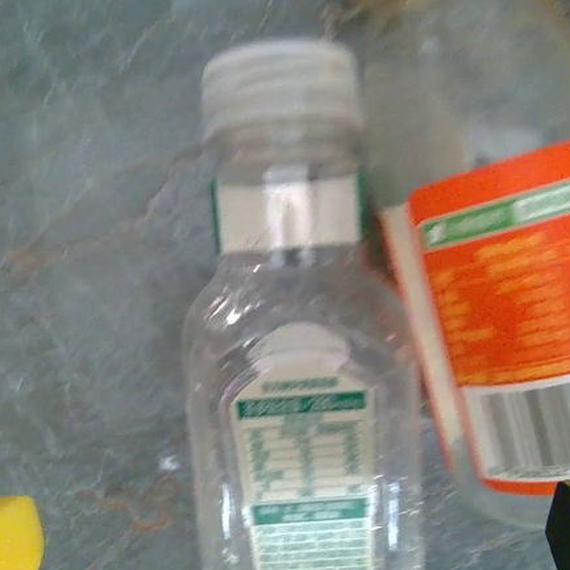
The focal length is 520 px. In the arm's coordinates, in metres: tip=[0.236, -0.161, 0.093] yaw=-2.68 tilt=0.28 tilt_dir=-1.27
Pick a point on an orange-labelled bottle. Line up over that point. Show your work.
Orange-labelled bottle: at (529, 317)
Going straight down, the gripper lands at: (288, 449)
Error right in the image ≈ 0.053 m
Error up in the image ≈ 0.030 m
Image right, in the arm's axes = (cos(yaw), sin(yaw)) = (cos(-2.68), sin(-2.68)) = (-0.895, -0.445)
Image up, in the arm's axes = (-sin(yaw), cos(yaw)) = (0.445, -0.895)
Move = error right × image right + error up × image up = 0.053 × (-0.895, -0.445) + 0.030 × (0.445, -0.895) = (-0.034, -0.050) m
Goal = tip + move = (0.236, -0.161) + (-0.034, -0.050) = (0.202, -0.211) m
Length of the move = √((-0.034)² + (-0.050)²) = 0.060 m
Lined up before moving (within 0.02 m)? 0.060 ≥ 0.02, so no
